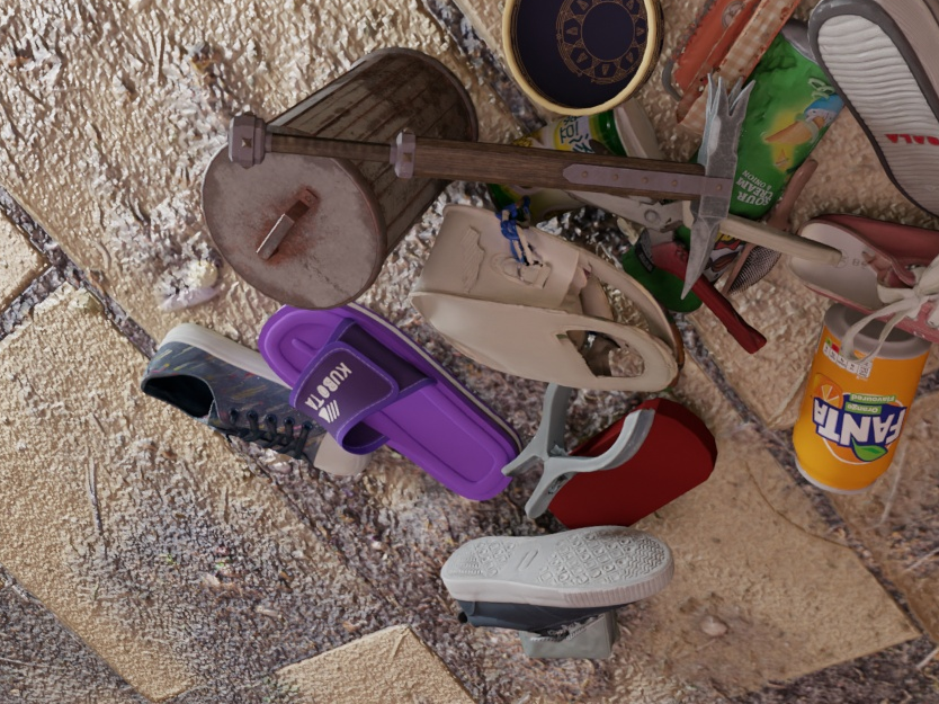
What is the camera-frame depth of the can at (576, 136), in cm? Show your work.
Edges: (496, 208), (678, 209)
True span across the line of sight: about 13.6 cm
Span in pixels = sqrt((678 - 496)^2 + (209 - 208)^2) = 182 px
Focal length: about 1030 px
Distance = focal length * true span / span in pixels = 1030 * 13.6 / 182 = 77.0 cm
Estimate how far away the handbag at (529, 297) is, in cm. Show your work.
Edges: (424, 262), (680, 365)
True span across the line of sight: about 20.8 cm
Span in pixels = sqrt((680 - 424)^2 + (365 - 262)^2) = 276 px
Distance = focal length * true span / span in pixels = 1030 * 20.8 / 276 = 77.6 cm
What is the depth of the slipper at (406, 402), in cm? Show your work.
Edges: (278, 310), (498, 494)
True span across the line of sight: about 25.8 cm
Span in pixels = sqrt((498 - 278)^2 + (494 - 310)^2) = 287 px
Distance = focal length * true span / span in pixels = 1030 * 25.8 / 287 = 92.6 cm
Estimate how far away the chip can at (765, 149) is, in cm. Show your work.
Edges: (816, 63), (653, 295)
True span across the line of sight: about 20.2 cm
Span in pixels = sqrt((816 - 653)^2 + (295 - 63)^2) = 284 px
Distance = focal length * true span / span in pixels = 1030 * 20.2 / 284 = 73.3 cm
